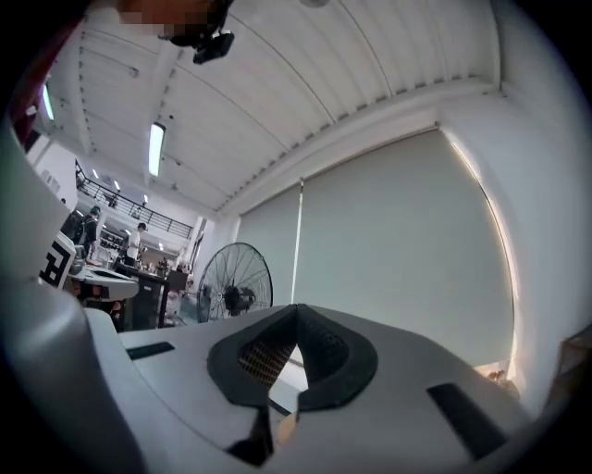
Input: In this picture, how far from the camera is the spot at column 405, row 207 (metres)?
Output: about 0.93 meters
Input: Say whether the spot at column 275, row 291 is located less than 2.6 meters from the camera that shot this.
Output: yes
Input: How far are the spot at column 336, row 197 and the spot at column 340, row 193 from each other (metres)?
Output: about 0.07 meters
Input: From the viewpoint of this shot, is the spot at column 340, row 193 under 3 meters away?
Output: yes
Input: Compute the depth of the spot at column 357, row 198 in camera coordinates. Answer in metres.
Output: about 1.25 meters
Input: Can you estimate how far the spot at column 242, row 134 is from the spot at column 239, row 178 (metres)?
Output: about 0.94 meters
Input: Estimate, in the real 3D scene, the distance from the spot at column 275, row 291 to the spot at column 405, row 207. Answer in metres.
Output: about 1.52 meters
